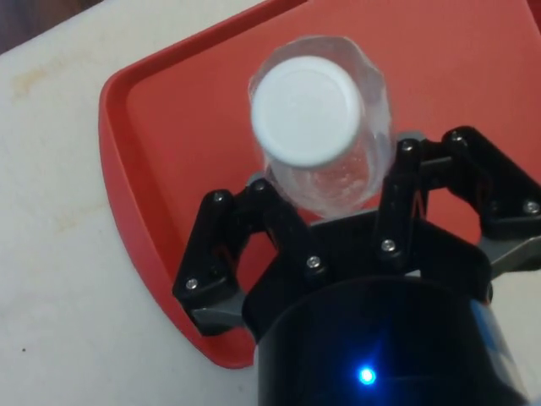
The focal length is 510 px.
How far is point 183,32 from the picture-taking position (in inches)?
16.62

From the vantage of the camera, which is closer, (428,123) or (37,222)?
(428,123)

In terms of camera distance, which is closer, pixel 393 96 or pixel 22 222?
pixel 393 96

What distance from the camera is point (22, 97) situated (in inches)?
17.17

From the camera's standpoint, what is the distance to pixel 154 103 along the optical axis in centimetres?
42.6

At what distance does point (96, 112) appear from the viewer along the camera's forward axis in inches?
16.98

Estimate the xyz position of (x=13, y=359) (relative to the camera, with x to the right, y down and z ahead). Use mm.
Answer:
(-223, 128, 449)

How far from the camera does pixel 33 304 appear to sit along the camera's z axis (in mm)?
444

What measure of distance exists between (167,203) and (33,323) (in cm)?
15.8

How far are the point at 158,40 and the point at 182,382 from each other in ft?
0.94

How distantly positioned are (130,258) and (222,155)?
0.11 m

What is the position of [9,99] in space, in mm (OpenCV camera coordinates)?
(-221, -95, 437)

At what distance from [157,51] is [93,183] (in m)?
0.12

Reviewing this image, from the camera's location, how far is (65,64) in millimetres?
432

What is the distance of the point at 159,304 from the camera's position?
409 millimetres

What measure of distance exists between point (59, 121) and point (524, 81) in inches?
14.73

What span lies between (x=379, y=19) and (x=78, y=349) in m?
0.37

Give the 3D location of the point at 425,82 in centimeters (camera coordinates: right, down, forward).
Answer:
(12.0, -10.1, 40.5)

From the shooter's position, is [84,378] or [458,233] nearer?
[458,233]

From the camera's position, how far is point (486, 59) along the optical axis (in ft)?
1.31

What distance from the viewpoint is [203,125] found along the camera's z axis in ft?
1.39
